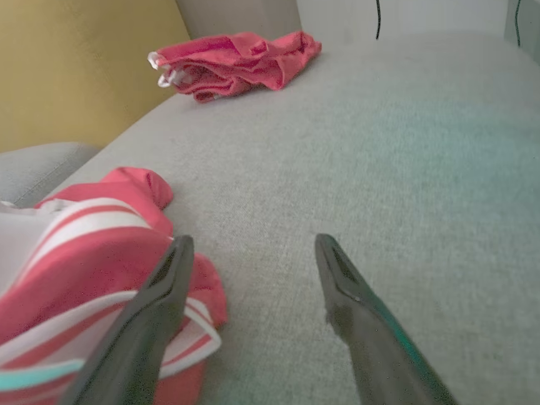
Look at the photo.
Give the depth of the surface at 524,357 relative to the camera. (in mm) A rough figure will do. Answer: Approximately 96 mm.
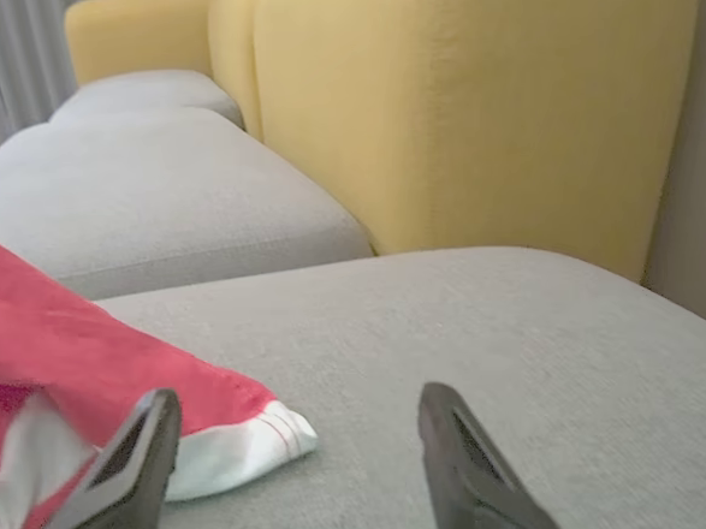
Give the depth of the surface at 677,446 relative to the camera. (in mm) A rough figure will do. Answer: Approximately 279 mm.
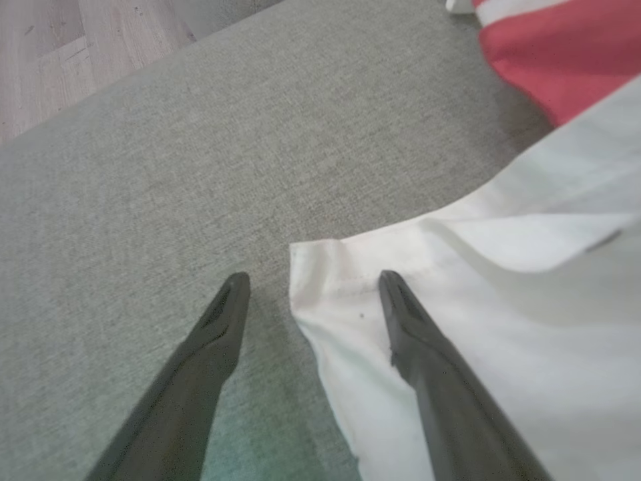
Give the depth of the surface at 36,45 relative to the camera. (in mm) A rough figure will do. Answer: Approximately 845 mm.
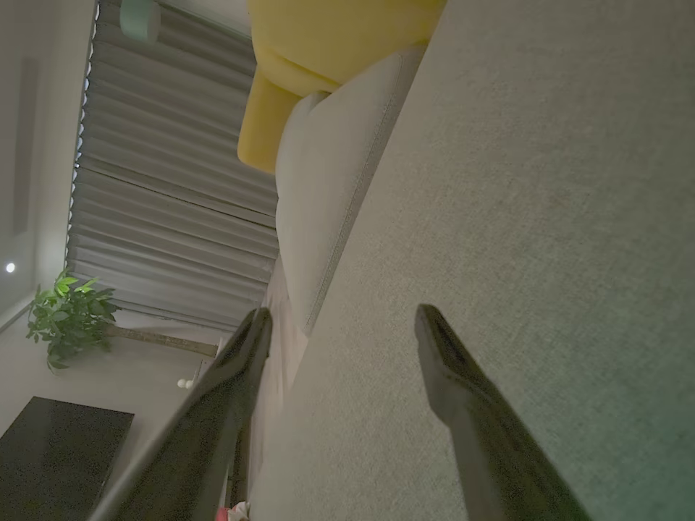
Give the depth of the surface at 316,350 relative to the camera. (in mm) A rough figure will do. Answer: Approximately 395 mm.
